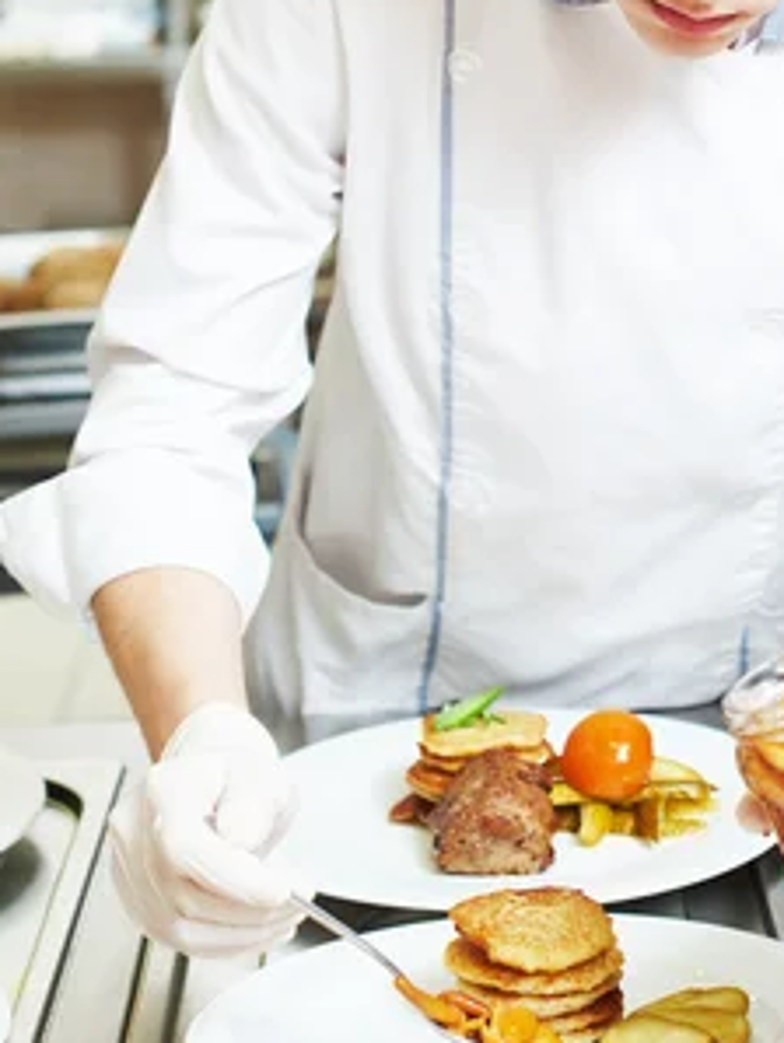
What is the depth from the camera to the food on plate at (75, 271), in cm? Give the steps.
Opposite edges: (30, 270), (115, 269)
Real span across the view: about 11.7 cm
Apparent span = sqrt((115 - 30)^2 + (270 - 269)^2) = 85 px
Focal length: about 2660 px
Distance from the camera = focal length * real span / apparent span = 2660 * 11.7 / 85 = 366.1 cm
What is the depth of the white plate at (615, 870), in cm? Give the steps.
Opposite edges: (289, 846), (769, 840)
Real span across the view: about 24.9 cm
Apparent span = sqrt((769 - 289)^2 + (846 - 840)^2) = 480 px
Distance from the camera = focal length * real span / apparent span = 2660 * 24.9 / 480 = 138.0 cm
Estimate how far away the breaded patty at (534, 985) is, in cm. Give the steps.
Opposite edges: (445, 966), (621, 978)
Real span across the view: about 7.7 cm
Apparent span = sqrt((621 - 445)^2 + (978 - 966)^2) = 176 px
Distance from the camera = focal length * real span / apparent span = 2660 * 7.7 / 176 = 116.4 cm
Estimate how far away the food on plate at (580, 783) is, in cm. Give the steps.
Opposite edges: (390, 808), (713, 808)
Real span across the view: about 17.2 cm
Apparent span = 713 - 390 = 323 px
Distance from the camera = focal length * real span / apparent span = 2660 * 17.2 / 323 = 141.6 cm
